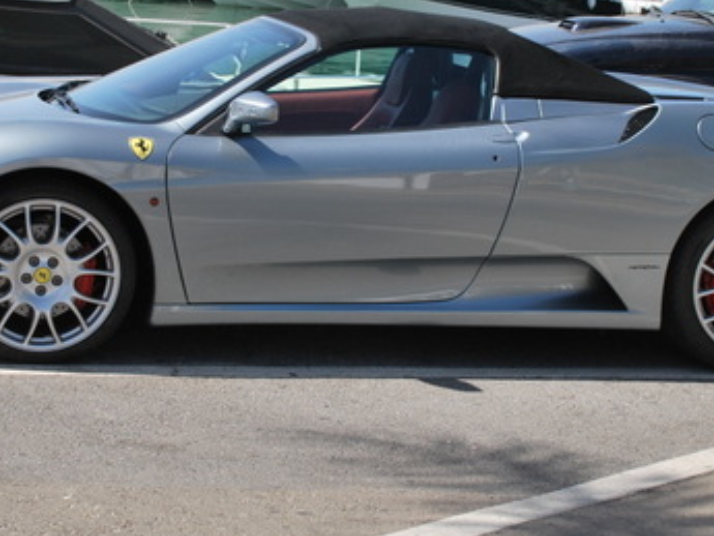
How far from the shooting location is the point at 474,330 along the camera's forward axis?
22.2ft

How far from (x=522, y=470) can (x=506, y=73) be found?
1862mm

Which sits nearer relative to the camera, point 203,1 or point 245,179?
point 245,179

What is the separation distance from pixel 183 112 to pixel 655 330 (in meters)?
2.16

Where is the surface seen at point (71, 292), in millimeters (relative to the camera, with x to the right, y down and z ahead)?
(-1071, 93, 5698)

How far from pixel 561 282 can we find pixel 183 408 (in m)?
1.67

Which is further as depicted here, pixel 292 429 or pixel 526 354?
pixel 526 354

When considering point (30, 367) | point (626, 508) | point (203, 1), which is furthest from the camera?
point (203, 1)

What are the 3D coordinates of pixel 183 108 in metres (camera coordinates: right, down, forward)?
(-0.68, -0.62, 5.93)

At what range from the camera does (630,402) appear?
583cm

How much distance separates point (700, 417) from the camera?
18.7 feet

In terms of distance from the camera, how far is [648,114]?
6.25 metres

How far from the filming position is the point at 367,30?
20.0 ft

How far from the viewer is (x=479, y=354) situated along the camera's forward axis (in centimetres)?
635

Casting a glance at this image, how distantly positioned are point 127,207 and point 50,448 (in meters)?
1.18

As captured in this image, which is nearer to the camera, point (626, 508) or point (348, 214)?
point (626, 508)

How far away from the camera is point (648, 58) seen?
8.67 meters

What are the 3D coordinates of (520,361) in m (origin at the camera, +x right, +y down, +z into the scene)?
(0.67, 0.38, 6.32)

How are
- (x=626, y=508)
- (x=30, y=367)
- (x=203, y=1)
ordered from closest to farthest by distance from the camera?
1. (x=626, y=508)
2. (x=30, y=367)
3. (x=203, y=1)

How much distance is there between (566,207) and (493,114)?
18.6 inches

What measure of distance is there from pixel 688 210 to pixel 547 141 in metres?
0.63

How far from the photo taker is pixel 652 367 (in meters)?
6.36

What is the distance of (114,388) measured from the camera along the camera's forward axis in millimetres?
5539
